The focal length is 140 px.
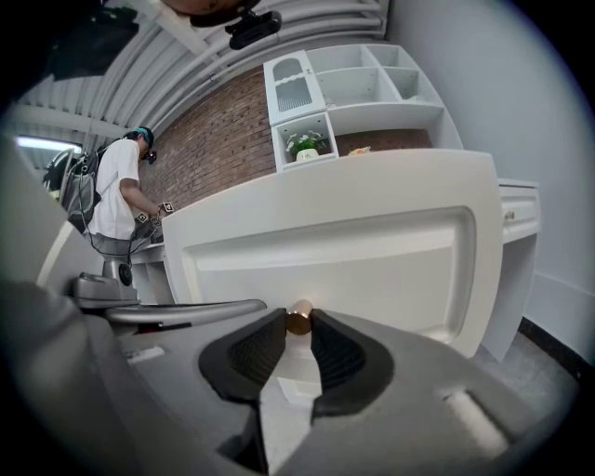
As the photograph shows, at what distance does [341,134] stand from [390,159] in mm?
922

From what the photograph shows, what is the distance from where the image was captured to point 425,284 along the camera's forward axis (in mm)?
85

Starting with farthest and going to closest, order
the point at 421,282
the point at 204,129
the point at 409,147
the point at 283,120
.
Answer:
1. the point at 204,129
2. the point at 409,147
3. the point at 283,120
4. the point at 421,282

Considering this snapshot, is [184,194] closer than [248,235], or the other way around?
[248,235]

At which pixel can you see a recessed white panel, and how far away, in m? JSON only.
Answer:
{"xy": [335, 256], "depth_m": 0.104}

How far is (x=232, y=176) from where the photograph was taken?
41.08 inches

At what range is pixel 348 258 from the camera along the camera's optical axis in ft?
0.333

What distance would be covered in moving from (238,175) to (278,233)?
1.155 metres

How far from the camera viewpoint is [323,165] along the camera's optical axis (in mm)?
98

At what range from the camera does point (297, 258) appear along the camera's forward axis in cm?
10.9

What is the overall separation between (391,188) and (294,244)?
0.278 ft

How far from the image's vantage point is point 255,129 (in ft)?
3.144

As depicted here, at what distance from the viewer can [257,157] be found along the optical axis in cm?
97.8

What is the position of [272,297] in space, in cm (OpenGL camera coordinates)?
(-2.2, -5.1, -11.4)

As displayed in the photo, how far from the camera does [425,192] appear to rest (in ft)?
0.264

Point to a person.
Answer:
(116, 195)

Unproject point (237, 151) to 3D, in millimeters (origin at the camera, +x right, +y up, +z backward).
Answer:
(-510, 739, -1012)

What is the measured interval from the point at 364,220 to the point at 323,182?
0.041m
